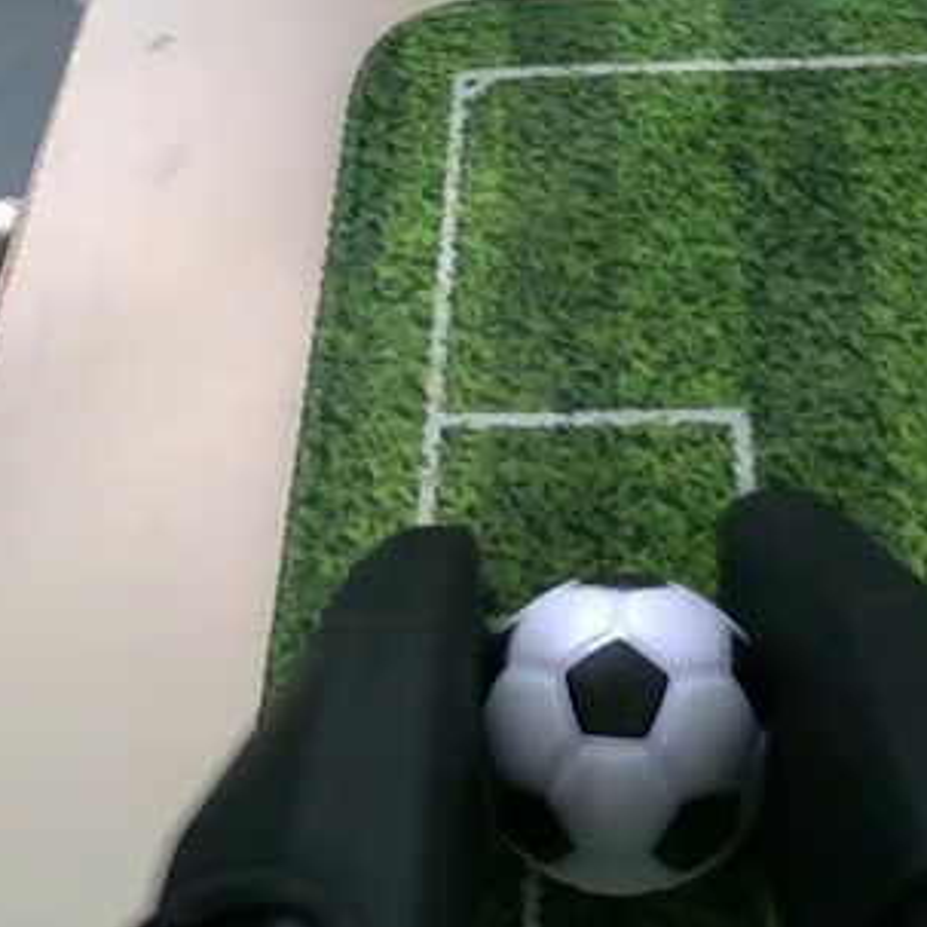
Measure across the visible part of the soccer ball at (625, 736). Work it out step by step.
True span ≈ 2.1 cm
Edge pixels: (625, 579), (625, 894)
Apparent span = 894 − 579 = 315 px
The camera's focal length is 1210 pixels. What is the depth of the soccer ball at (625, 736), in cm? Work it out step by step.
Distance = focal length × true span ÷ apparent span = 1210 × 2.1 ÷ 315 = 8.1 cm
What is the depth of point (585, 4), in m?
0.147
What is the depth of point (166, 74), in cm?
14.7
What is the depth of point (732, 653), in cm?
8.1
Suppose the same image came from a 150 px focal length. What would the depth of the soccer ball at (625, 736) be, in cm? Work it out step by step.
Distance = focal length × true span ÷ apparent span = 150 × 2.1 ÷ 315 = 1.0 cm
